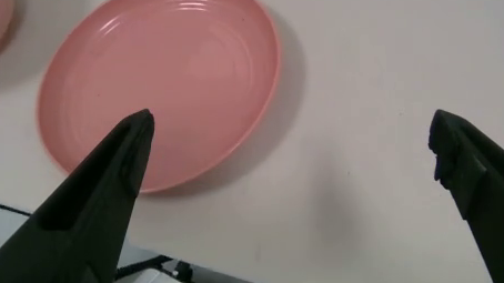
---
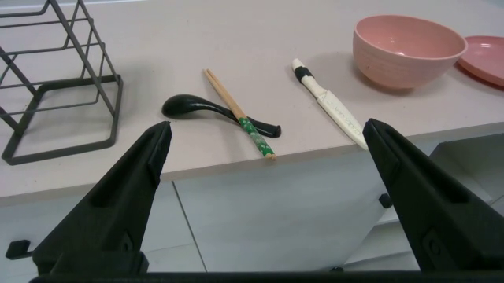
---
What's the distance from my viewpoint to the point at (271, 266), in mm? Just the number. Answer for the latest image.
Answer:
616
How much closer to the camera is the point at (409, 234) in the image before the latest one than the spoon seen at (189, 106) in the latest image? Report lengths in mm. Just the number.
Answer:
145
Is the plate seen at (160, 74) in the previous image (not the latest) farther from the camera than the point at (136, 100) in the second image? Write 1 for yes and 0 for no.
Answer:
0
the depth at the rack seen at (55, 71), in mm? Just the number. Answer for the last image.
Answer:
426
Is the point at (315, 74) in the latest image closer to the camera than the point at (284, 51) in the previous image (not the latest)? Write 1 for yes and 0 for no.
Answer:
0
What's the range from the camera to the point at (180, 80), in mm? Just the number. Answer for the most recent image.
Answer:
408
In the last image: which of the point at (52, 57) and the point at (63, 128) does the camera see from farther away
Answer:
point at (52, 57)
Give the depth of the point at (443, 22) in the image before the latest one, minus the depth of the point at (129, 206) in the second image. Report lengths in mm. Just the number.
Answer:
148
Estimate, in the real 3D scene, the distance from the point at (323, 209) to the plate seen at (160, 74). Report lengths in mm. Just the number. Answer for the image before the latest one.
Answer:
150
